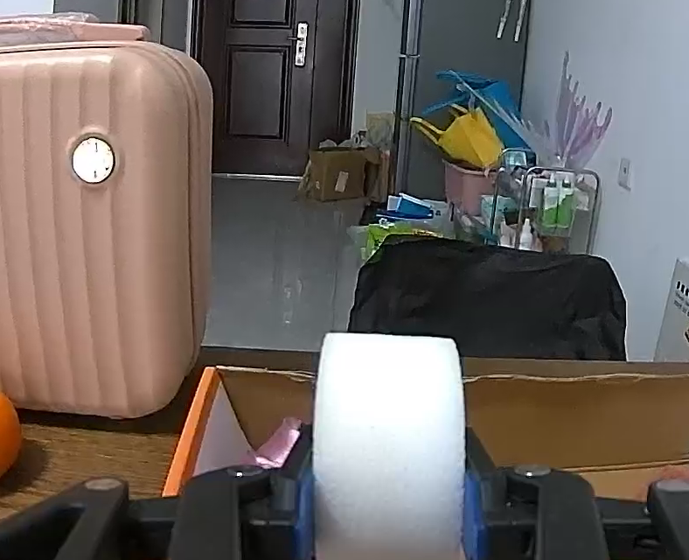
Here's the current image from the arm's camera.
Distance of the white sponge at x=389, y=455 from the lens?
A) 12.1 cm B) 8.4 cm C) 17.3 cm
A
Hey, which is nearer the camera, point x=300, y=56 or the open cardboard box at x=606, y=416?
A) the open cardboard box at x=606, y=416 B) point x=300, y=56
A
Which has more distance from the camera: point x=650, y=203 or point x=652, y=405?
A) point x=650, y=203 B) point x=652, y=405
A
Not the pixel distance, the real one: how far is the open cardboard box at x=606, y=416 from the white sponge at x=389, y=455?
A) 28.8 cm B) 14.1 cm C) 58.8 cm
A
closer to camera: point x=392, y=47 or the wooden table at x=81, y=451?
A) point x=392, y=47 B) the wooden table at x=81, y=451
B
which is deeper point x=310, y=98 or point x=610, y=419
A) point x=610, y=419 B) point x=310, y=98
B
